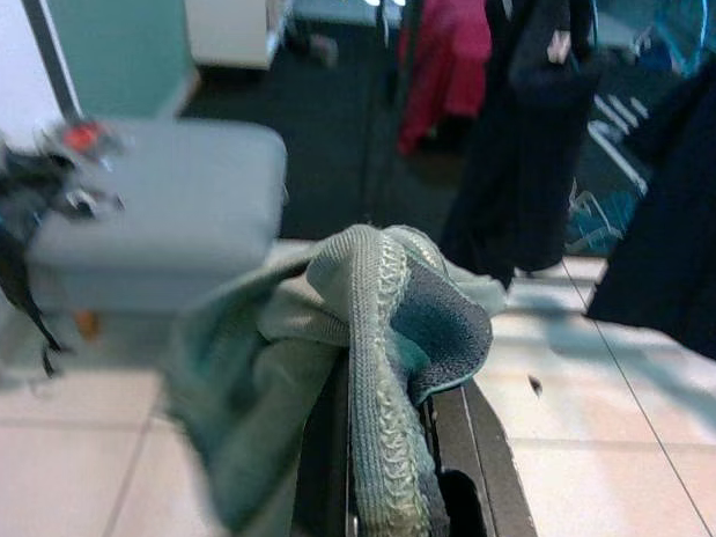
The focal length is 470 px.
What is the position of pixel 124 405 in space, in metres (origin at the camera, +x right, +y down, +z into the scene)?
(-0.458, 0.269, 0.915)

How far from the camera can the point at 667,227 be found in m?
0.914

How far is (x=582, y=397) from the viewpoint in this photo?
3.414 feet

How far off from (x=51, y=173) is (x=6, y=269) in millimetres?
183

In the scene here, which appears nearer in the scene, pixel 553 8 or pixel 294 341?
pixel 294 341

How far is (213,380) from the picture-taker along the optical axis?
0.129 meters

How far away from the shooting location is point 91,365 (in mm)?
972

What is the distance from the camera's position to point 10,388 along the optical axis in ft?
3.000

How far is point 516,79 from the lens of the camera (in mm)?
640

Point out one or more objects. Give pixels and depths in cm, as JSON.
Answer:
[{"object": "grey-green garment", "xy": [358, 370], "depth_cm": 7.2}]

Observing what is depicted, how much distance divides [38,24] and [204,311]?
117.0 centimetres

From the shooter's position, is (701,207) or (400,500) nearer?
(400,500)

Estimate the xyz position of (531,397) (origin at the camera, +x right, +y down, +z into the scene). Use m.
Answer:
(0.383, 0.284, 1.027)

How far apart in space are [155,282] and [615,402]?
1006 mm

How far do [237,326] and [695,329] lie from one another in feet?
3.869

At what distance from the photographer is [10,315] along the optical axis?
0.945 meters

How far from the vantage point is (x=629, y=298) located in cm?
102.9

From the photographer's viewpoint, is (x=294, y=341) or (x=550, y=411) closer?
(x=294, y=341)
